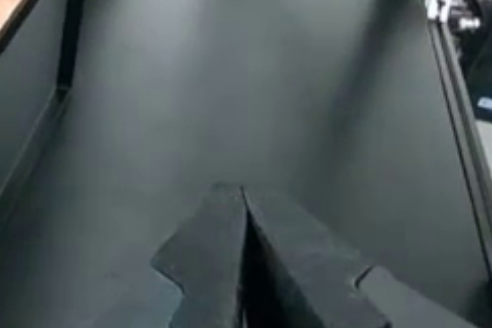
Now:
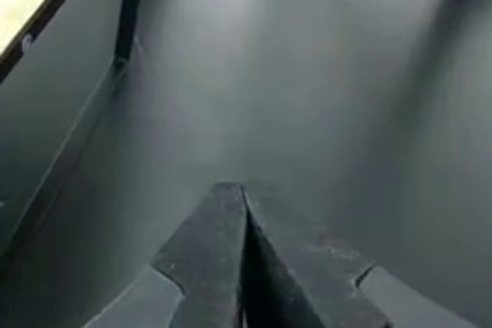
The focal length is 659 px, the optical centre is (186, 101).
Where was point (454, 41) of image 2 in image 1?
[381, 58]
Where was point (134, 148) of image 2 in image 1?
[80, 175]
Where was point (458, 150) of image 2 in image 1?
[387, 163]
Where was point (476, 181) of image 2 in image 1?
[404, 191]
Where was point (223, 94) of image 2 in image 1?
[165, 117]
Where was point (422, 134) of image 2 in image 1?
[353, 149]
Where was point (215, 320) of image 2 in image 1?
on the gripper
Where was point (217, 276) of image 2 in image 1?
on the gripper
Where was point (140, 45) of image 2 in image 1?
[82, 72]
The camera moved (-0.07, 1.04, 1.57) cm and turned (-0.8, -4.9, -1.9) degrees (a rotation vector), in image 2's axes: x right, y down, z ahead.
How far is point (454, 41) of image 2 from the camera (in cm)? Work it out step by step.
In image 1: (381, 58)
Lens distortion: small
Corrected for the turn = (381, 58) rotated by (0.8, 4.9, 1.9) degrees = (446, 55)
Shift in y = 55 - 41 = 14 px
Pixels from centre = 55 - 101 = -46 px
Depth = (focal length * move down - pixels from centre * move ahead) / shift = (659 * 1.04 - (-46) * 1.57) / 14 = (685.36 - (-72.22)) / 14 = 757.58 / 14 = 54.1 cm
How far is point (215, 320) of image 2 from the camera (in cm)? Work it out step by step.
In image 1: it moves with the camera, so can't triangulate
Depth ≈ 6.2 cm
